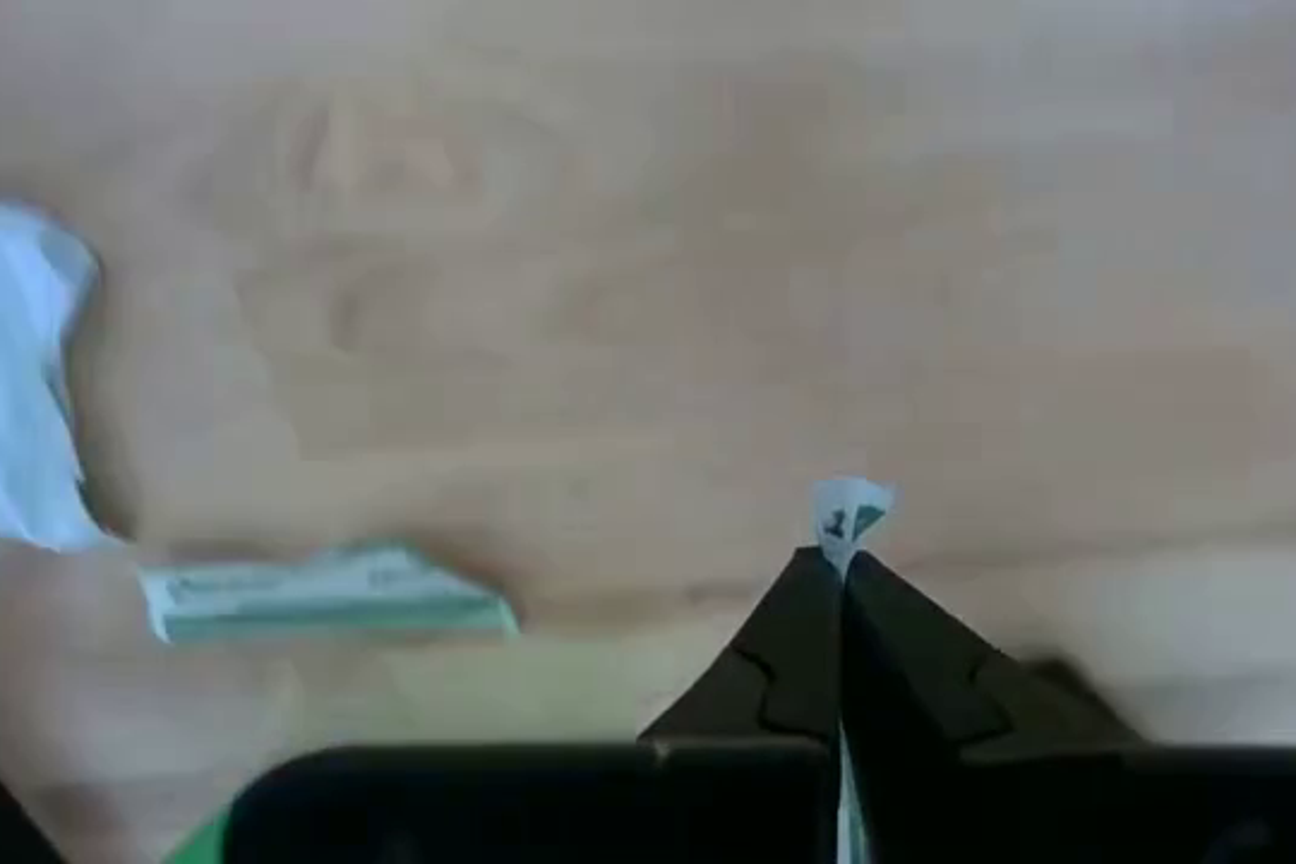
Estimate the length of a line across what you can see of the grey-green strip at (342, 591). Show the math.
Real size ≈ 8.2 cm
Edge pixels: (145, 597), (486, 587)
Size in the image = √((486 - 145)² + (597 - 587)²) = 341 px
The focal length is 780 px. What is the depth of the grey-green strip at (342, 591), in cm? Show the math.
Distance = focal length · real size / size in the image = 780 · 8.2 / 341 = 18.8 cm
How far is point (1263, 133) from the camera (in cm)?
14.7
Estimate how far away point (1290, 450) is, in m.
0.179
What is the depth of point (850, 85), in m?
0.143
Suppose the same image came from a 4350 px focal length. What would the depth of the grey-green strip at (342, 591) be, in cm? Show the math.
Distance = focal length · real size / size in the image = 4350 · 8.2 / 341 = 104.6 cm
